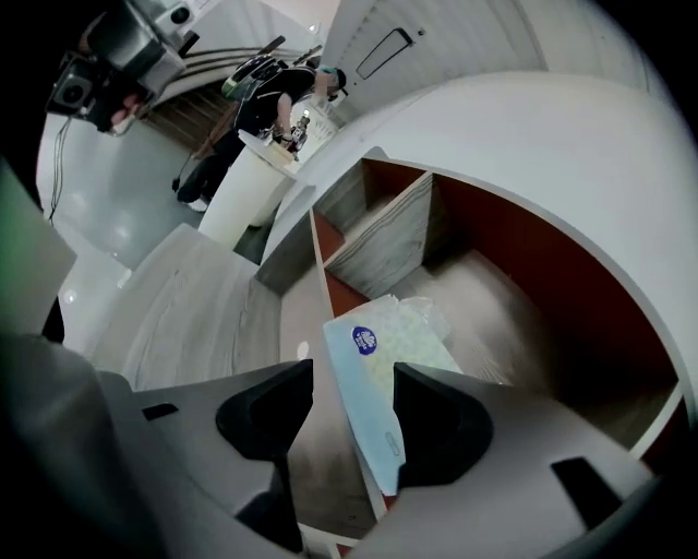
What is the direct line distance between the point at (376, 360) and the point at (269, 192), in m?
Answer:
1.015 m
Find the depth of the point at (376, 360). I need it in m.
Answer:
0.113 m
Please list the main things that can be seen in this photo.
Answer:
The photo shows a gripper with dark fingertips, a light blue plastic package, a wooden compartmented unit, white surfaces, a person in dark clothing, and some mechanical equipment.
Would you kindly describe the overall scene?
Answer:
A wide-angle view looks past a pair of gripper fingers towards a wood-grain storage unit with reddish-brown inner panels, where a soft plastic package rests across a divider. In the background, a person in dark clothing stands by a pale surface and appears to be holding a device. The surroundings are mostly white and pale grey, and the edges of the image are dark and curved.
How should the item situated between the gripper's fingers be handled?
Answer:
It should be grasped gently and lifted clear of the divider before being moved, as its thin, flexible wrapping could crease or tear.
